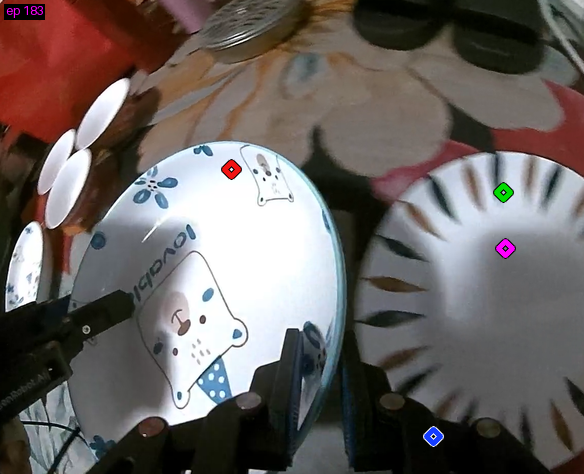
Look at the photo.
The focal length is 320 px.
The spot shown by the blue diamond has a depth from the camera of 5 centimetres.
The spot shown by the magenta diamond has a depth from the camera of 17 centimetres.
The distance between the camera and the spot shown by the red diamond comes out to 16 centimetres.
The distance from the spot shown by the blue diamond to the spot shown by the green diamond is 17 centimetres.
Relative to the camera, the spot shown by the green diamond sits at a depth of 17 centimetres.
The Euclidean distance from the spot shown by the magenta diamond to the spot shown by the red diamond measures 17 centimetres.
